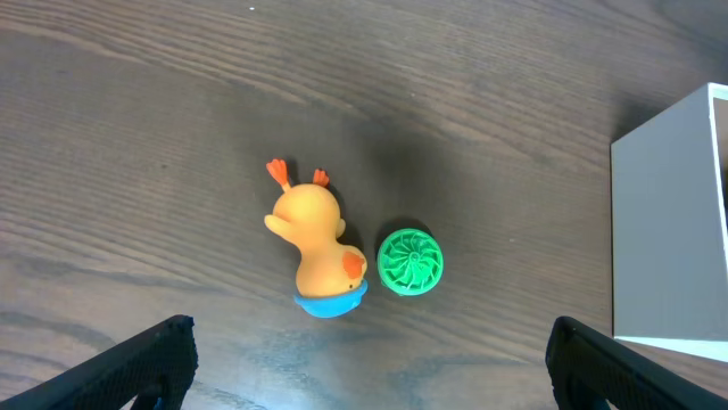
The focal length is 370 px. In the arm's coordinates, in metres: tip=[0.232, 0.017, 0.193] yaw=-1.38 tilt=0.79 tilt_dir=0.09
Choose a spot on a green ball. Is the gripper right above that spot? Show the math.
Green ball: pixel (411, 262)
Spot straight below the gripper: (337, 333)
Error right in the picture: about 0.054 m
Error up in the picture: about 0.052 m
Picture right, in the arm's axes = (cos(yaw), sin(yaw)) = (cos(-1.38), sin(-1.38)) = (0.190, -0.982)
Picture up, in the arm's axes = (-sin(yaw), cos(yaw)) = (0.982, 0.190)
Move = error right * picture right + error up * picture up = 0.054 * (0.190, -0.982) + 0.052 * (0.982, 0.190) = (0.061, -0.043) m
Goal = tip + move = (0.232, 0.017) + (0.061, -0.043) = (0.293, -0.026) m
Distance to move = sqrt(0.061^2 + (-0.043)^2) = 0.075 m
Lined up (within 0.02 m)? 0.075 >= 0.02, so no
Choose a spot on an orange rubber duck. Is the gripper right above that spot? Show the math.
Orange rubber duck: pixel (304, 221)
Spot straight below the gripper: (337, 333)
Error right in the picture: about -0.028 m
Error up in the picture: about 0.077 m
Picture right, in the arm's axes = (cos(yaw), sin(yaw)) = (cos(-1.38), sin(-1.38)) = (0.190, -0.982)
Picture up, in the arm's axes = (-sin(yaw), cos(yaw)) = (0.982, 0.190)
Move = error right * picture right + error up * picture up = -0.028 * (0.190, -0.982) + 0.077 * (0.982, 0.190) = (0.070, 0.042) m
Goal = tip + move = (0.232, 0.017) + (0.070, 0.042) = (0.302, 0.059) m
Distance to move = sqrt(0.070^2 + 0.042^2) = 0.082 m
Lined up (within 0.02 m)? 0.082 >= 0.02, so no
